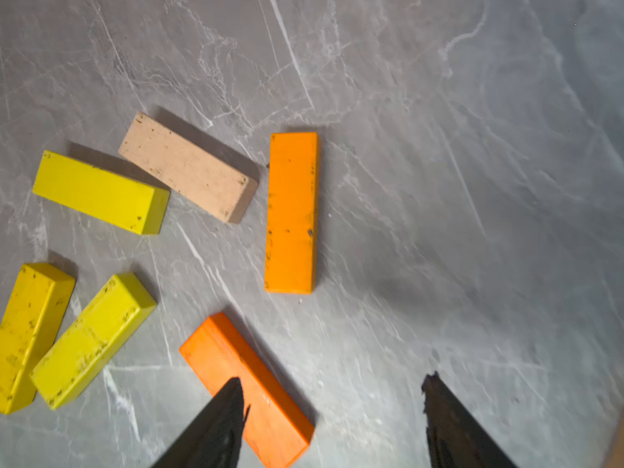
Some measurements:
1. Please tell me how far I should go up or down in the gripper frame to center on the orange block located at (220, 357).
4.4 cm down.
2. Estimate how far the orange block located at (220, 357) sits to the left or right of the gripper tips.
7.0 cm to the left.
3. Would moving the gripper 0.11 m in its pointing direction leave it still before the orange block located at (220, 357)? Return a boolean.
False
